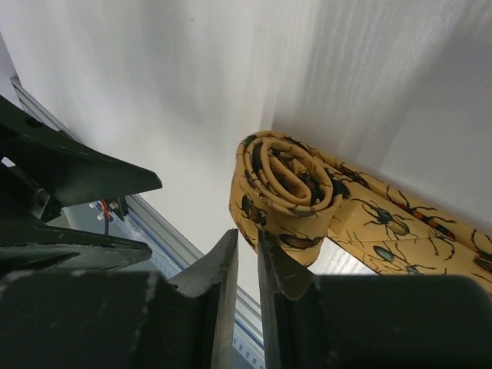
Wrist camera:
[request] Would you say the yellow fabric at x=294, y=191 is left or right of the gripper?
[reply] right
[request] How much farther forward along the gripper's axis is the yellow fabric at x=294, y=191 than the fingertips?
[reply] roughly 12 millimeters
